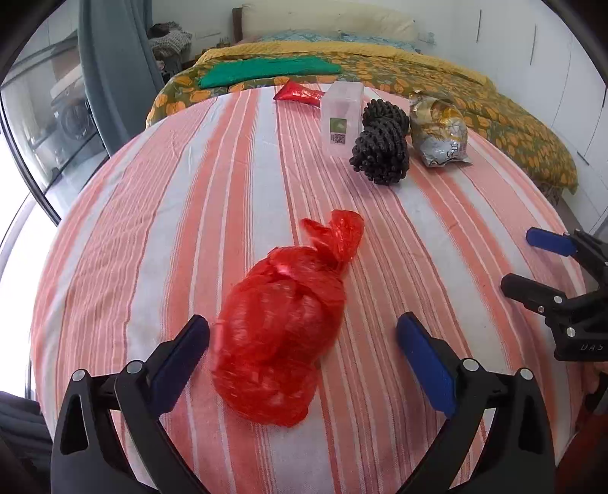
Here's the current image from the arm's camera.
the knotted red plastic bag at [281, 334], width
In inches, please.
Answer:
1.9 in
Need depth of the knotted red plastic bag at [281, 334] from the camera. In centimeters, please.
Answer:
7.9 cm
